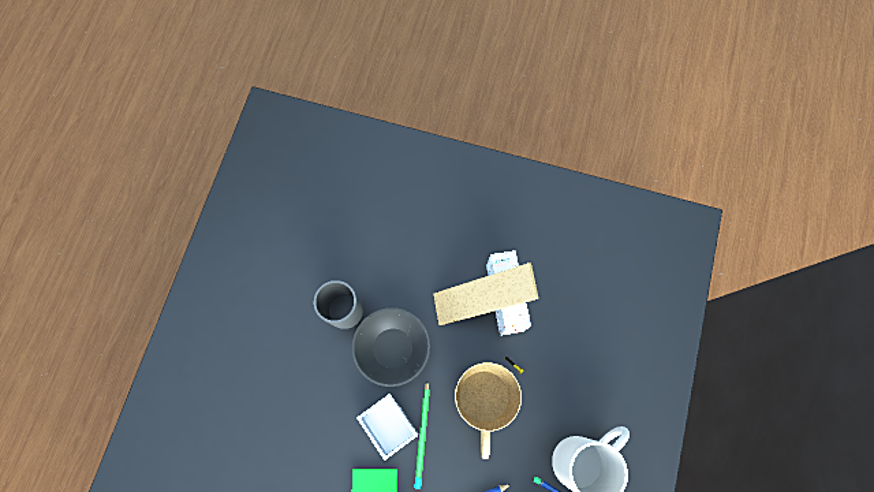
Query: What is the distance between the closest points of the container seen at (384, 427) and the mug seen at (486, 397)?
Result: approx. 64 millimetres
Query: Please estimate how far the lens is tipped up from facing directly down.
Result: approx. 14 deg
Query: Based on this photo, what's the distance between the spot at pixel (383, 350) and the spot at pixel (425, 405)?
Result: approx. 99 millimetres
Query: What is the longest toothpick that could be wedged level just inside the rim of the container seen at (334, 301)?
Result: approx. 51 millimetres
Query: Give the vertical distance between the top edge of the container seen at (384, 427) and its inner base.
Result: approx. 31 millimetres
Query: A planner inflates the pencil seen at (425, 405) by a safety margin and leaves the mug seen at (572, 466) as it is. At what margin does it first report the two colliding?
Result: approx. 179 millimetres
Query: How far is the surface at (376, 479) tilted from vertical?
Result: approx. 90 deg
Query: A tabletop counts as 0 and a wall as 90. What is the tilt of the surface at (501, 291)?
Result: approx. 42 deg
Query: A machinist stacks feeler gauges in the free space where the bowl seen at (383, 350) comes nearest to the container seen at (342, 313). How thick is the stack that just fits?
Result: approx. 8 millimetres
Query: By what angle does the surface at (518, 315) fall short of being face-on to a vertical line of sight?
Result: approx. 0 deg
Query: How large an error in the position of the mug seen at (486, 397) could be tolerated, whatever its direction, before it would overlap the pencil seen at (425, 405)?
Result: approx. 41 millimetres
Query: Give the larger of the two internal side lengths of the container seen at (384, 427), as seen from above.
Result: approx. 60 millimetres
